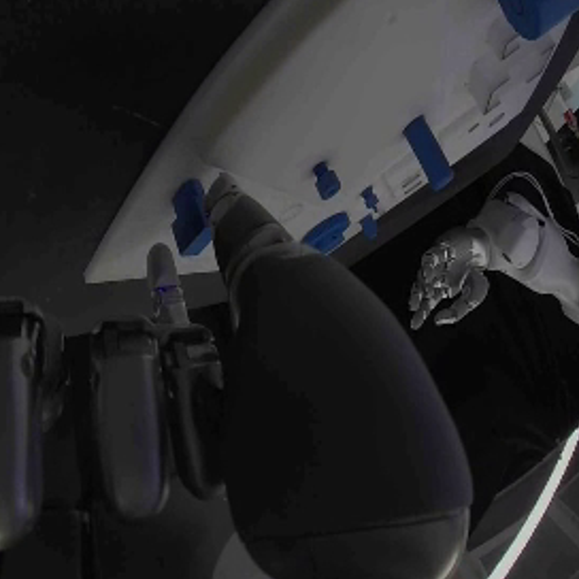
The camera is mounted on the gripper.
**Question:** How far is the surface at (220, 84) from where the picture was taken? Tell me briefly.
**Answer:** The range from the camera to the surface at (220, 84) is 9.6cm.

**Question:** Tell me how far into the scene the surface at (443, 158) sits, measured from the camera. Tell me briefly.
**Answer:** From the lens, the surface at (443, 158) is about 16.4cm away.

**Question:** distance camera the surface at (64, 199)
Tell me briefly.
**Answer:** The range from the camera to the surface at (64, 199) is 10.1cm.

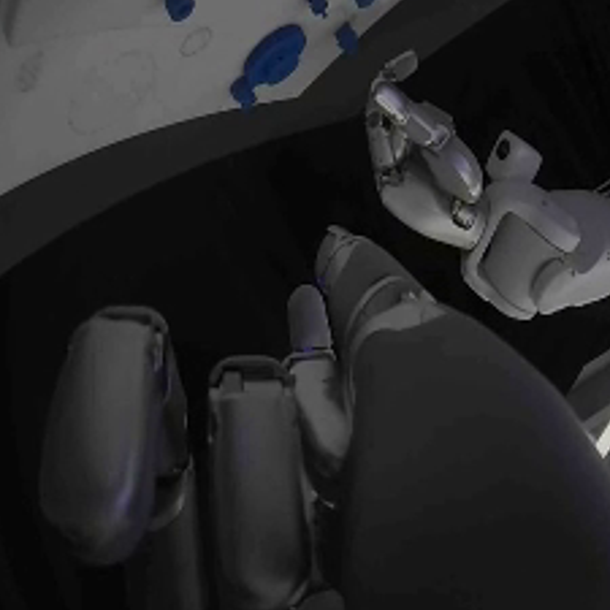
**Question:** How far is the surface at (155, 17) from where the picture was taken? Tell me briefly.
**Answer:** The range from the camera to the surface at (155, 17) is 17.1cm.

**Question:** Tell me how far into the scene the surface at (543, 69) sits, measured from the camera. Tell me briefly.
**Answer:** From the lens, the surface at (543, 69) is about 88.9cm away.

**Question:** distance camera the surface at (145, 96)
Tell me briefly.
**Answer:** The range from the camera to the surface at (145, 96) is 25.1cm.

